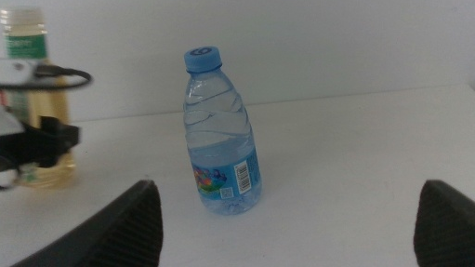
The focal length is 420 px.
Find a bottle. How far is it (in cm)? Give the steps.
Pixel: (220, 138)
Edge pixels: (203, 48), (233, 214)
Size in pixels = √((233 - 203)² + (214 - 48)²) = 169 px
Real size ≈ 16.6 cm
Depth = focal length · real size / size in pixels = 420 · 16.6 / 169 = 41.3 cm
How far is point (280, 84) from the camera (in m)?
0.650
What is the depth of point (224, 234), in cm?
39.2
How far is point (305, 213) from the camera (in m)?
0.406
